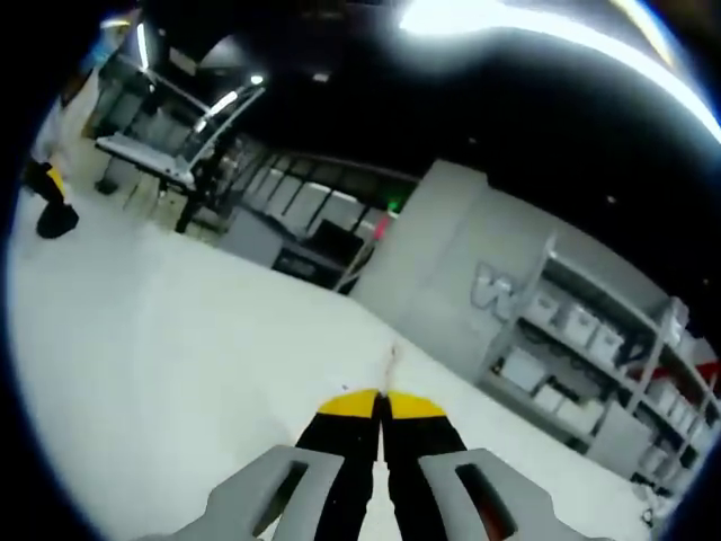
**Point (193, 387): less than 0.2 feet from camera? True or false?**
false

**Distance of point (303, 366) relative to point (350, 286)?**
6.7 feet

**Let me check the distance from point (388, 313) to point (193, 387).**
6.7 feet

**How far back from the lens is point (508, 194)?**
6.6 feet

